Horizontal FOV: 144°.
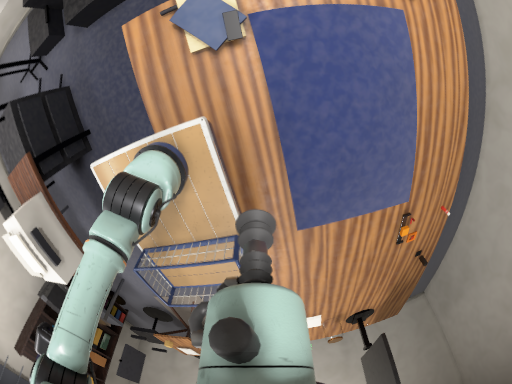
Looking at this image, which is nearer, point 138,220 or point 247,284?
point 247,284

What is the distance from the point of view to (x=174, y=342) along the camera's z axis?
2.25 metres

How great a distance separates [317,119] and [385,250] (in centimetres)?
97.7

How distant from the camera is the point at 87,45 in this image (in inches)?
38.98

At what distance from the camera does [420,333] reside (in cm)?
236.8

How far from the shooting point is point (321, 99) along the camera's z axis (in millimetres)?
665

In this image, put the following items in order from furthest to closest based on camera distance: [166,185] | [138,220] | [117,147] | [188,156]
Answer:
[117,147] > [188,156] > [166,185] > [138,220]

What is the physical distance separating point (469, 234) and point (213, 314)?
3721 millimetres

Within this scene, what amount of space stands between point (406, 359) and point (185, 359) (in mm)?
4479

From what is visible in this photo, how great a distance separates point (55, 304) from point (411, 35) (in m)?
3.66

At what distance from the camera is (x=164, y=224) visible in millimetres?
674

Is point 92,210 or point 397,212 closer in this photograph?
point 397,212

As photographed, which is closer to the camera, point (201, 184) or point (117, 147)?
point (201, 184)

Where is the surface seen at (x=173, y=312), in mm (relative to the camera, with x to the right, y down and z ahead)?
(-1439, 2102, 2936)

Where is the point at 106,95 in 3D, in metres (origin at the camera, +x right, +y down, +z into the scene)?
(-1.250, -0.807, 1.253)

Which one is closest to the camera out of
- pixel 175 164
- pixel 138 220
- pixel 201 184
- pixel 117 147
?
pixel 138 220

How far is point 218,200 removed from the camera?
0.62m

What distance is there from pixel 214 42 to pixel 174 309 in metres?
3.44

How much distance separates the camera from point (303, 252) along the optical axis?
107.3 centimetres

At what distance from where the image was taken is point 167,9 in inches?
18.56

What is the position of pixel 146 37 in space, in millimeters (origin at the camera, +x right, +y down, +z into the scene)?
(-411, -580, 534)

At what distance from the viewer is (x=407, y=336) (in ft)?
8.08

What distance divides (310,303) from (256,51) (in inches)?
63.86
